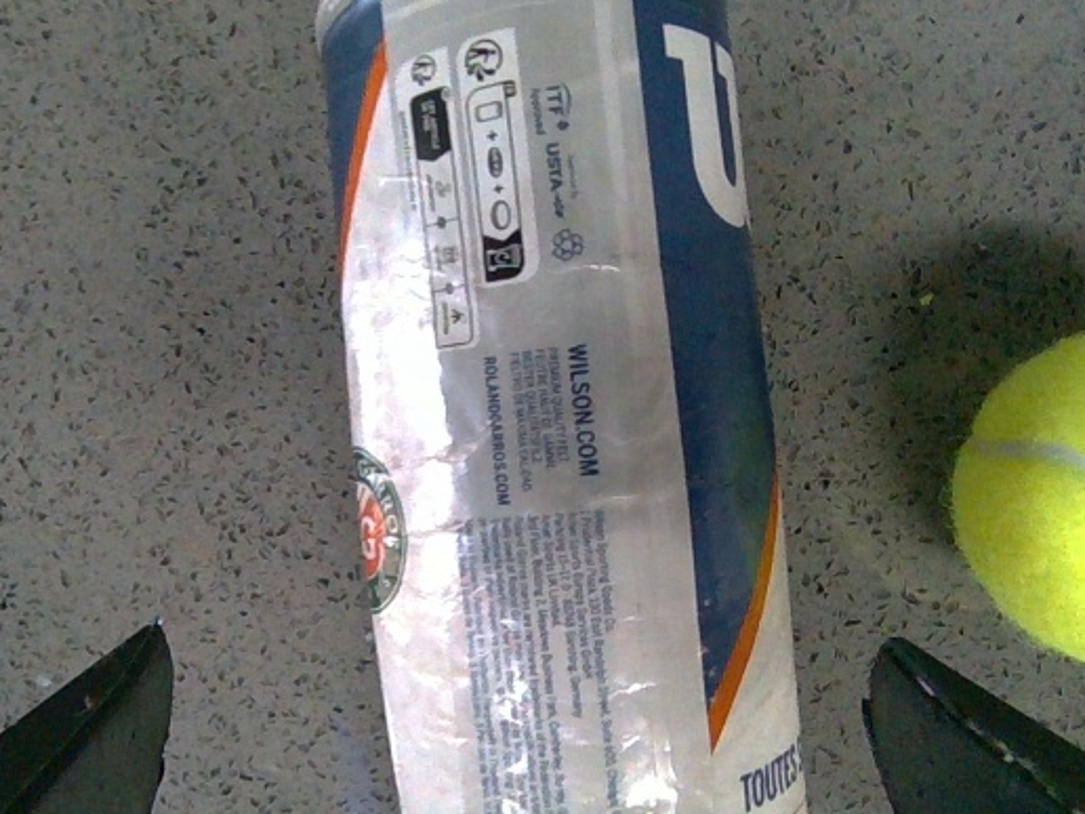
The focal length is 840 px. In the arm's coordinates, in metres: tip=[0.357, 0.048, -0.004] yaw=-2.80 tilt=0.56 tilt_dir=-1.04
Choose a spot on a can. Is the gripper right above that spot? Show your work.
Can: pixel (568, 495)
Going straight down, the gripper lands at: (508, 617)
Gap right in the image ≈ 0.009 m
Gap up in the image ≈ 0.019 m
Image right, in the arm's axes = (cos(yaw), sin(yaw)) = (cos(-2.80), sin(-2.80)) = (-0.942, -0.335)
Image up, in the arm's axes = (-sin(yaw), cos(yaw)) = (0.335, -0.942)
Move = gap right × image right + gap up × image up = 0.009 × (-0.942, -0.335) + 0.019 × (0.335, -0.942) = (-0.002, -0.021) m
Target = tip + move = (0.357, 0.048) + (-0.002, -0.021) = (0.355, 0.027) m
Length of the move = √((-0.002)² + (-0.021)²) = 0.021 m
Lined up (within 0.02 m)? 0.021 ≥ 0.02, so no
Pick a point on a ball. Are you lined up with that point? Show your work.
Ball: pixel (1031, 470)
Going straight down, the gripper lands at: (508, 617)
Gap right in the image ≈ 0.093 m
Gap up in the image ≈ 0.024 m
Image right, in the arm's axes = (cos(yaw), sin(yaw)) = (cos(-2.80), sin(-2.80)) = (-0.942, -0.335)
Image up, in the arm's axes = (-sin(yaw), cos(yaw)) = (0.335, -0.942)
Move = gap right × image right + gap up × image up = 0.093 × (-0.942, -0.335) + 0.024 × (0.335, -0.942) = (-0.080, -0.054) m
Target = tip + move = (0.357, 0.048) + (-0.080, -0.054) = (0.277, -0.006) m
Length of the move = √((-0.080)² + (-0.054)²) = 0.097 m
Lined up (within 0.02 m)? 0.097 ≥ 0.02, so no
